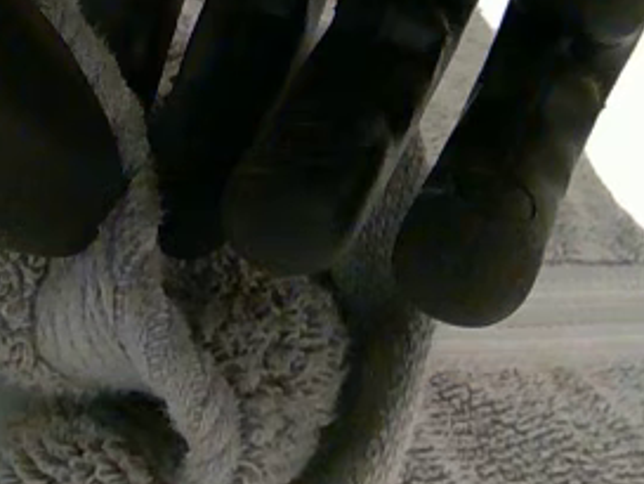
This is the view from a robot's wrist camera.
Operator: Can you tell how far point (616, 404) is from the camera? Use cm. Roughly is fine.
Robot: 26 cm
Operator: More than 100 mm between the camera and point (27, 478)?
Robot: yes
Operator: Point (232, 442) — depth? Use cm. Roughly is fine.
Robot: 12 cm
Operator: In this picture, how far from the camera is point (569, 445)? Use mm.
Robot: 235 mm
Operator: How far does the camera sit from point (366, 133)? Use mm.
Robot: 115 mm
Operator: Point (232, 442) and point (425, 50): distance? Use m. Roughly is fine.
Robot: 0.06 m
